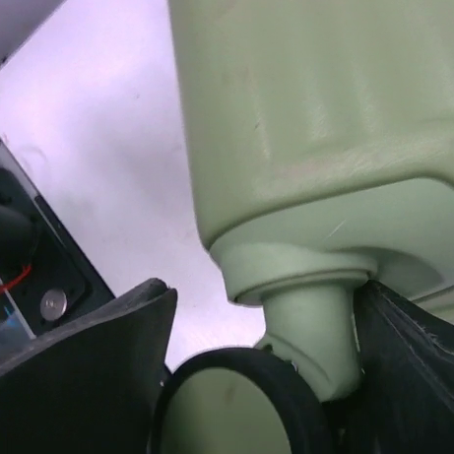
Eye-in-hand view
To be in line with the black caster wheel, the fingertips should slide 0.2 in left.
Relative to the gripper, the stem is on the right.
